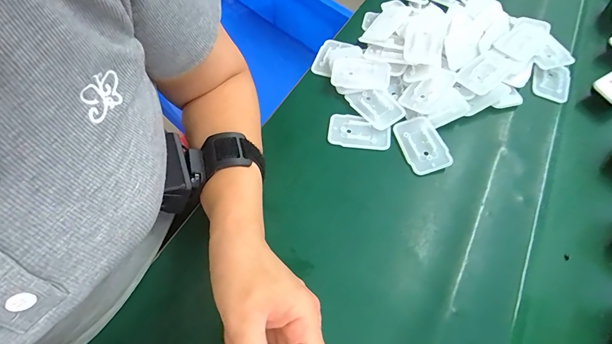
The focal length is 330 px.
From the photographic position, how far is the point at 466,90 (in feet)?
1.256

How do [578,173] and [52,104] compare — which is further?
[578,173]

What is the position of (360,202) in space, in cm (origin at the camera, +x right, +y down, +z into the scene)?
(5.5, 3.1, 33.5)

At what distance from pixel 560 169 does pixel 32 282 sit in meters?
0.477

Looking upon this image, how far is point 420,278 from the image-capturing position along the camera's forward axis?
29.3 cm

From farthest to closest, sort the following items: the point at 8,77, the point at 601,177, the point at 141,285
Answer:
the point at 601,177, the point at 141,285, the point at 8,77

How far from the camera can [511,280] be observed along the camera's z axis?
0.283 meters

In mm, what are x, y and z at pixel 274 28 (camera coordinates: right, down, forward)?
(-77, -354, 811)

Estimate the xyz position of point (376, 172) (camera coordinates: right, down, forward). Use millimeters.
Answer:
(75, 1, 351)

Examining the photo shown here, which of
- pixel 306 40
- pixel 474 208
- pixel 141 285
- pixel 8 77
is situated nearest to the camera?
pixel 8 77

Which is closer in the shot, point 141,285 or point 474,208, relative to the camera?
point 141,285

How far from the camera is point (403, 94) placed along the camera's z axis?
15.19 inches

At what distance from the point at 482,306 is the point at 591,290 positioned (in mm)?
125

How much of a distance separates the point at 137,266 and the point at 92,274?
98 mm

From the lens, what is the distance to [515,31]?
1.351 feet

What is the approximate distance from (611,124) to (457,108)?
19.3 cm

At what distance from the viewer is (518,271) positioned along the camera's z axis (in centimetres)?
28.5

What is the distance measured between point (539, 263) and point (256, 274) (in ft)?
1.004

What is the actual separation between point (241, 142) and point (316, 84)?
0.171 m

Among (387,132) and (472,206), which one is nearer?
(472,206)

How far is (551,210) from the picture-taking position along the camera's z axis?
35.2 centimetres

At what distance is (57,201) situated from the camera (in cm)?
16.6

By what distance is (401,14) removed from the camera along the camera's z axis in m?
0.439
